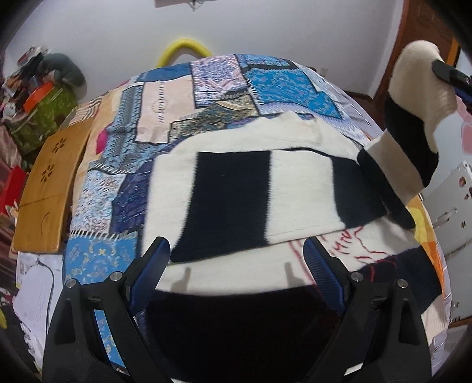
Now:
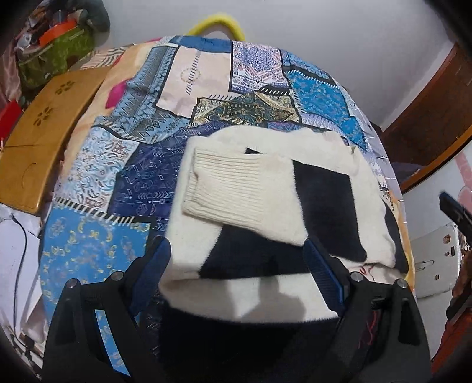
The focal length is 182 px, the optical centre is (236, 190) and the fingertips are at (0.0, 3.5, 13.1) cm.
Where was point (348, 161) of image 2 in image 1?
[306, 134]
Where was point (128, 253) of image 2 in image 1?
[126, 259]
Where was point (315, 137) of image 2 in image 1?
[269, 122]
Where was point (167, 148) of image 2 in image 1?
[145, 172]
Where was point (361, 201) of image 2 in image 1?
[330, 168]
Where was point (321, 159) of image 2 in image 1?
[274, 141]
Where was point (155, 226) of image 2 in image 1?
[139, 232]
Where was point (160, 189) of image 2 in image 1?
[142, 204]
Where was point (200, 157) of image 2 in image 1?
[163, 171]
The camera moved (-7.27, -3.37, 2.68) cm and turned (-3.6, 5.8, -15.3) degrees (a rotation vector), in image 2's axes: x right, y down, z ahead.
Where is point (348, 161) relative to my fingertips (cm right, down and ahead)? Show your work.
Same point in image 1: (306, 134)
Lens distortion: too large to triangulate
Depth ≈ 25.4 cm
Right of the camera ≈ 18.5 cm
Down from the camera ≈ -4.8 cm
Offset = (right, down, depth) − fingertips = (18.5, -4.8, 25.4) − (0.0, 3.5, 13.1) = (18.5, -8.3, 12.3) cm
Between the fingers? no
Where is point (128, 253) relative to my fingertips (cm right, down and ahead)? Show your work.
Same point in image 1: (126, 259)
Lens distortion: too large to triangulate
Depth ≈ 17.0 cm
Right of the camera ≈ -12.2 cm
Down from the camera ≈ 7.1 cm
Offset = (right, down, depth) − fingertips = (-12.2, 7.1, 17.0) − (0.0, 3.5, 13.1) = (-12.2, 3.6, 3.9) cm
Between the fingers? no
